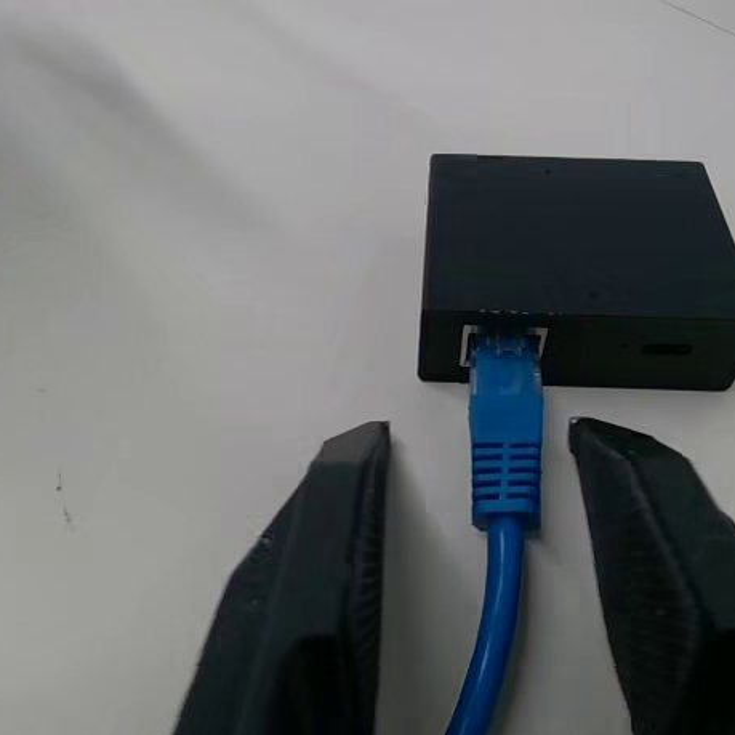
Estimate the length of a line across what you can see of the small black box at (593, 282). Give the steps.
Real size ≈ 4.3 cm
Opposite edges: (590, 384), (597, 160)
Size in the image = sqrt((597 - 590)^2 + (384 - 160)^2) = 224 px
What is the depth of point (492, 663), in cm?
8.1
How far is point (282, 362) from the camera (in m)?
0.118
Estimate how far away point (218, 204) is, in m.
0.147
